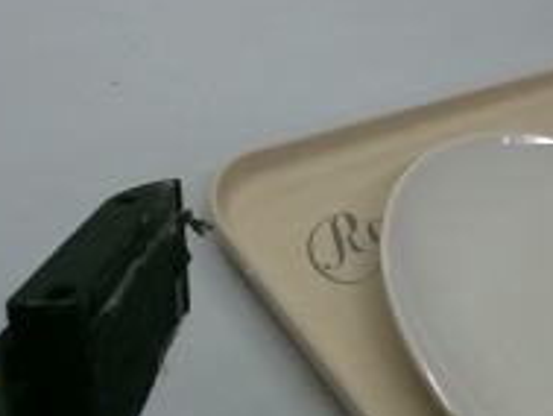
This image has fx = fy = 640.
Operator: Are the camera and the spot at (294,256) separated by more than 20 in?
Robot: Nope.
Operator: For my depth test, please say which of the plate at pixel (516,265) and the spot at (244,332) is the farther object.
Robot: The plate at pixel (516,265) is deeper.
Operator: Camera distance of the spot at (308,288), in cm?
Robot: 22.6 cm or so.
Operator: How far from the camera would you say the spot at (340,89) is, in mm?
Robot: The camera is 328 mm from the spot at (340,89).
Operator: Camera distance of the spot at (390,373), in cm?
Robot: I'd estimate 20.7 cm.
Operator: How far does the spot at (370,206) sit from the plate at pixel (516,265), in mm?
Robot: Estimated: 65 mm.
